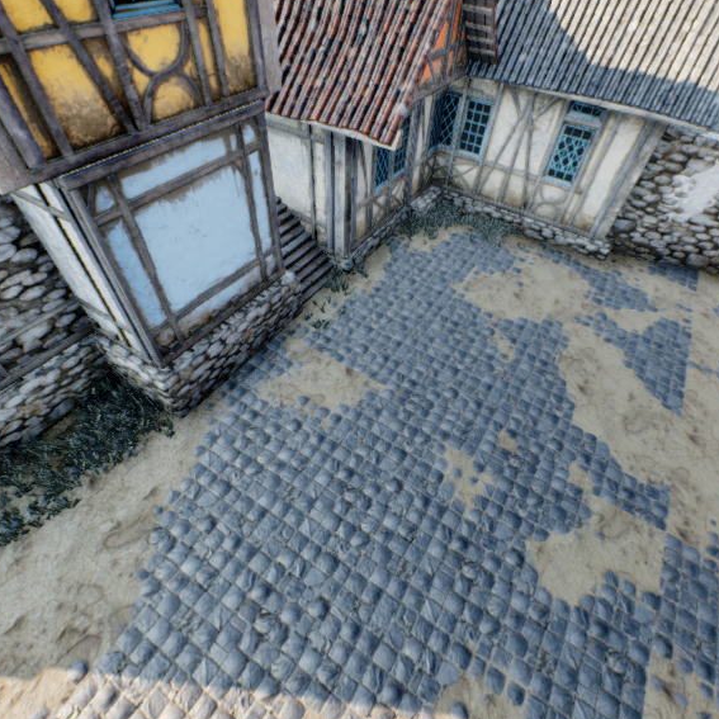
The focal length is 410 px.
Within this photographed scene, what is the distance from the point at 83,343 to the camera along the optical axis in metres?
6.78

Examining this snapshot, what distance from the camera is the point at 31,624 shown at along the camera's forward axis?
505cm

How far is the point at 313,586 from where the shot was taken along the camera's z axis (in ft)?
17.7

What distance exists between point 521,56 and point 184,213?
840cm

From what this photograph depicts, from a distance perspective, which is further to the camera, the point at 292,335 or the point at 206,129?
the point at 292,335

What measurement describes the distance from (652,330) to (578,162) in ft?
14.3

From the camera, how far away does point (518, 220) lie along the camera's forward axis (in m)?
11.3

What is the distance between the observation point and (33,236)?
5661 millimetres

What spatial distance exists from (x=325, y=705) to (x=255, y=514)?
8.17 feet

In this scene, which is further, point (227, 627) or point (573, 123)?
point (573, 123)

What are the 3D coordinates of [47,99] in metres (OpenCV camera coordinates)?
(-2.88, -2.40, 3.92)

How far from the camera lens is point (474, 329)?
879cm

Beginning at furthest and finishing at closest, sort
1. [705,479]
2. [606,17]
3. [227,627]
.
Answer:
[606,17]
[705,479]
[227,627]

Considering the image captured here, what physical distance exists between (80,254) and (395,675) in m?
6.50

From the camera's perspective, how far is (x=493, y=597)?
5366mm

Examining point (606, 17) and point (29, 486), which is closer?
point (29, 486)

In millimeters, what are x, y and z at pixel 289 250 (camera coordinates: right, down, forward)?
(-1545, -2433, 9218)

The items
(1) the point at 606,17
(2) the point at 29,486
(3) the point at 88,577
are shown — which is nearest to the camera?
(3) the point at 88,577

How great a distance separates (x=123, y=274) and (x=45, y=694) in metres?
4.94

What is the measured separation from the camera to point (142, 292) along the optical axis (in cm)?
562

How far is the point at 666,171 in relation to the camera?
30.4ft

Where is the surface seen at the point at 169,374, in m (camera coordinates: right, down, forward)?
(-2.96, 0.25, 6.43)

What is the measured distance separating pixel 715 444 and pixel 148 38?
1029 centimetres
